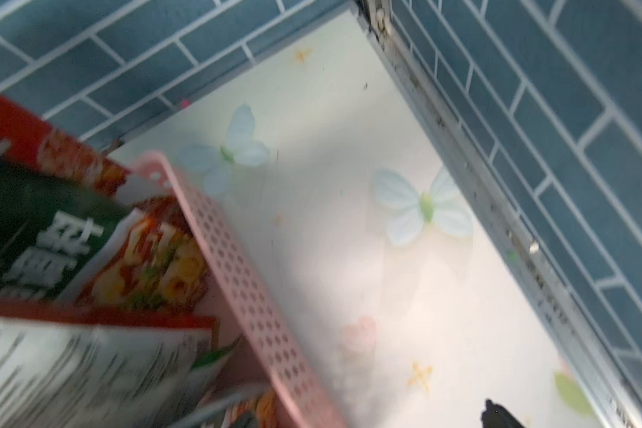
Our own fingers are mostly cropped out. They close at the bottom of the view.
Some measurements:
<question>Robot, how far forward along the approach axis is the condiment packets seen at (55, 234) from your fingertips?</question>
<answer>~95 mm</answer>
<question>Before grasping the condiment packets seen at (55, 234), what lateral and vertical alignment move is needed?</question>
<answer>Left: 184 mm / up: 19 mm</answer>
